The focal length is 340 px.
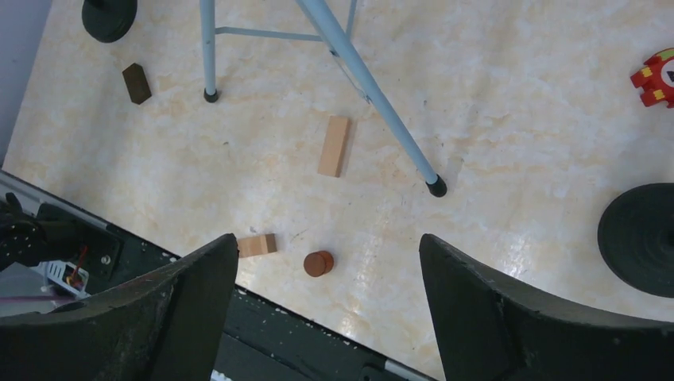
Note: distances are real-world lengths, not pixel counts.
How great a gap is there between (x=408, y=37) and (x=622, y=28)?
223mm

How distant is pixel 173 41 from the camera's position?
54.2 cm

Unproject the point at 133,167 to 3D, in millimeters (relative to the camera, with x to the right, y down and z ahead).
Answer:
(-326, -41, 548)

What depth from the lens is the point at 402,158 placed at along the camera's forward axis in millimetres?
418

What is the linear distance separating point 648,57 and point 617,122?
72mm

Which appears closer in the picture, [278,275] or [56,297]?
[278,275]

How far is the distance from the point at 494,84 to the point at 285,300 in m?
0.368

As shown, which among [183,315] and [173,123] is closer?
[183,315]

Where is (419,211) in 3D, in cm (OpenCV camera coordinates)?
(9.7, 2.2, 40.7)

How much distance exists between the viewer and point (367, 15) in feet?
1.463

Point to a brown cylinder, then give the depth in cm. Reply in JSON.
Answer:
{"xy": [318, 263], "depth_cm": 41.0}

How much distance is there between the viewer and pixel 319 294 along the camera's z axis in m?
0.437

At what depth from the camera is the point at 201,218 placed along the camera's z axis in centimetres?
50.0

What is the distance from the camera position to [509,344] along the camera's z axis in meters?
0.075

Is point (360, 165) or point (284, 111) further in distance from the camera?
point (284, 111)

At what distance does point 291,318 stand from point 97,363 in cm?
40.5

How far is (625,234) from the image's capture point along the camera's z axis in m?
0.332

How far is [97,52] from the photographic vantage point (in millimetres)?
593
